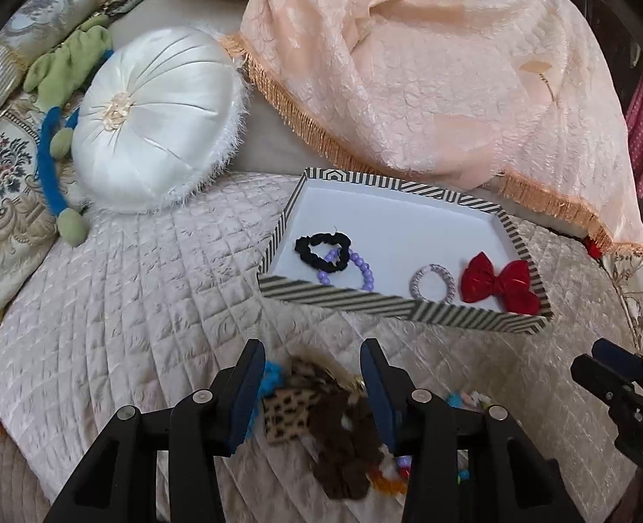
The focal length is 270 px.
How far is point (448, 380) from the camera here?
20.6 centimetres

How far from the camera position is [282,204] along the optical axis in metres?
0.39

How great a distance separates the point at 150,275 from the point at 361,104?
1.199 feet

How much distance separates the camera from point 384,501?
5.11 inches

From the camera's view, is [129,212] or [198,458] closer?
[198,458]

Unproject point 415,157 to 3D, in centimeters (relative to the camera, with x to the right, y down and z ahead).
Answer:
(14.6, -16.3, 37.6)

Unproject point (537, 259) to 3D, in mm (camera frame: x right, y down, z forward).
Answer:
(360, -10, 335)

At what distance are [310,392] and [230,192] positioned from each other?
351 millimetres

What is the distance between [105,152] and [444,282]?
1.782ft

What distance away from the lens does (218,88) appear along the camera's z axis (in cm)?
32.3

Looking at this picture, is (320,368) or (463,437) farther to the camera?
(320,368)

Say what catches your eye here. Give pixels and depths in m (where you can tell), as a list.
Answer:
- purple bead bracelet (363, 270)
- shiny red bow (497, 285): 0.265 m
- black scrunchie (319, 247): 0.317 m
- small braided ring bracelet (432, 282)
- striped tray (344, 293): 0.235 m

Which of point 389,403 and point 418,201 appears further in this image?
point 418,201

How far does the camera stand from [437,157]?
0.37 meters

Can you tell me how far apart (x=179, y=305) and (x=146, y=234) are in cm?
16.4

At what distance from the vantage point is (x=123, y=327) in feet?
0.73

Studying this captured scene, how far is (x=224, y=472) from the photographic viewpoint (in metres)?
0.14

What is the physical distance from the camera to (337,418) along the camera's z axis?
166mm
